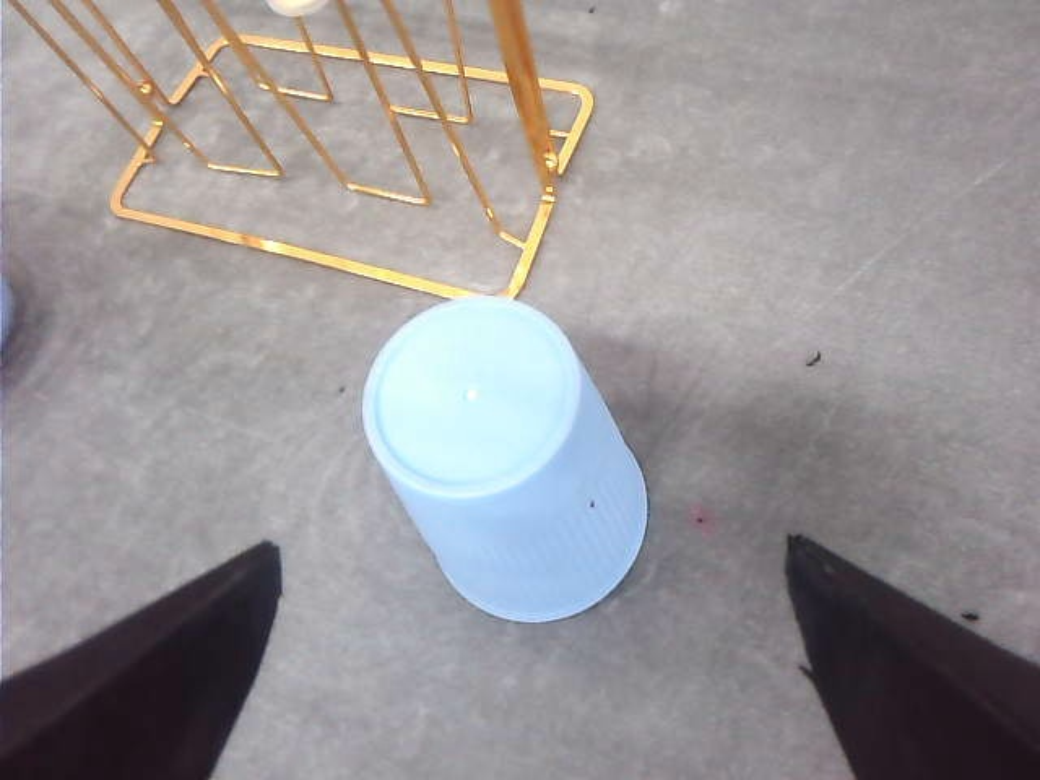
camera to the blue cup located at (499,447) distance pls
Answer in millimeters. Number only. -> 177
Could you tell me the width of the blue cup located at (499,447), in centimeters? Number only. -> 6.0
